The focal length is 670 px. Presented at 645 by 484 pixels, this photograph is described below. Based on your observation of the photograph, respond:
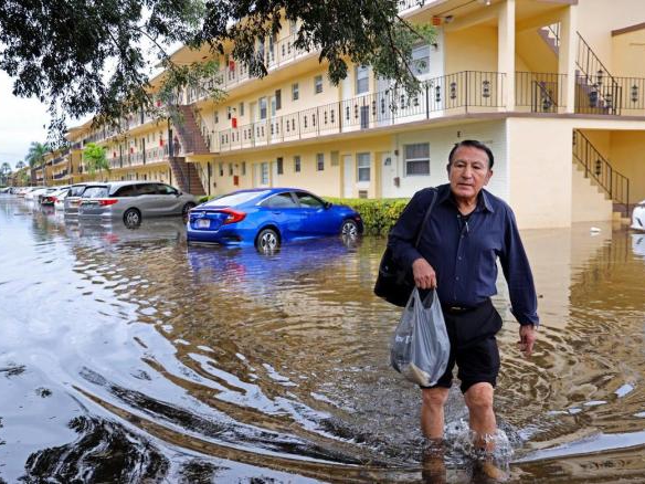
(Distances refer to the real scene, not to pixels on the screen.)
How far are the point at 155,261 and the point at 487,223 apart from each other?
10.5 meters

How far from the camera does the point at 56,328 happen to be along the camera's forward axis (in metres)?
7.60

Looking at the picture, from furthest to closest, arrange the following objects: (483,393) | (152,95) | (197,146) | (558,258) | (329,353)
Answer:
(197,146) > (558,258) > (152,95) > (329,353) > (483,393)

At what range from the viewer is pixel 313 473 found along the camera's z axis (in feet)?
12.5

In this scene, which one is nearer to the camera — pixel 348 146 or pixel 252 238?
pixel 252 238

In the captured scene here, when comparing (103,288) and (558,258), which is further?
(558,258)

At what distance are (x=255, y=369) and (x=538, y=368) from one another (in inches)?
95.3

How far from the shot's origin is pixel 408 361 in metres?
3.59

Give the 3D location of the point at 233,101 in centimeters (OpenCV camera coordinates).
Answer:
(-504, -798, 3817)

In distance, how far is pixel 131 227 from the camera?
23975mm

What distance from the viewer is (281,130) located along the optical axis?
30678mm

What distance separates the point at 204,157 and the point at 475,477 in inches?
1502

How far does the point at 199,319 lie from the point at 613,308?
4.93m

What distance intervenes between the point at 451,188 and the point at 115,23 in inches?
224

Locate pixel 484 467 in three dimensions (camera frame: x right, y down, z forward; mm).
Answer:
(911, 1272, 3790)

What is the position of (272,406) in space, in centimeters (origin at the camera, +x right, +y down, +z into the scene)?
(-37, 121, 495)

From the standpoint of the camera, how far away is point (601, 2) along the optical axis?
22080mm

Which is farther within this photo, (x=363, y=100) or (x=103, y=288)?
(x=363, y=100)

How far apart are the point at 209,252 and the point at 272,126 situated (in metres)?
18.3

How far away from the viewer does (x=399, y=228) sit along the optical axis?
3.75 metres

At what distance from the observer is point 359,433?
4.39 m

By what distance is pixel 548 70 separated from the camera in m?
21.0

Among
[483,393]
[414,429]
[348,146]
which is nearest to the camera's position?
[483,393]
